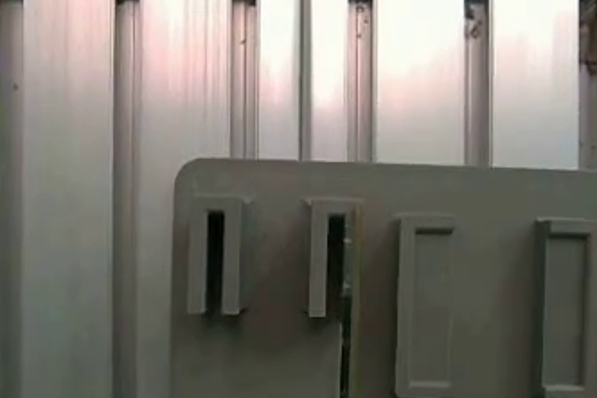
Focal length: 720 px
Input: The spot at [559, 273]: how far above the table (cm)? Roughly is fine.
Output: 2cm
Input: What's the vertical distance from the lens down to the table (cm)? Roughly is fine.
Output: 24cm
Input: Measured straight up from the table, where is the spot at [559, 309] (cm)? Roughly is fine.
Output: 2cm
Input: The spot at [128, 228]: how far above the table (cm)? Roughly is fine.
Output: 0cm
